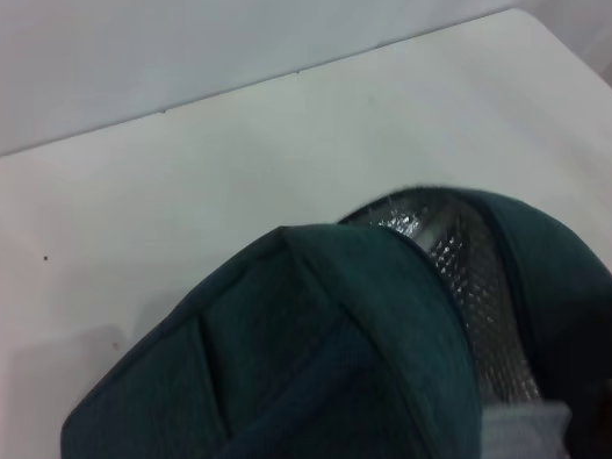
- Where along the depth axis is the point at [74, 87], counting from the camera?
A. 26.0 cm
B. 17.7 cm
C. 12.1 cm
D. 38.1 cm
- D
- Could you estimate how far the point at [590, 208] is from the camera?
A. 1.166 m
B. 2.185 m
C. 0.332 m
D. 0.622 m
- D
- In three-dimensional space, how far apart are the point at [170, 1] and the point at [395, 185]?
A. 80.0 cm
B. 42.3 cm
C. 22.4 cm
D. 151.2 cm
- C
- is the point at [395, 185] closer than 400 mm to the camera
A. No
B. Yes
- A
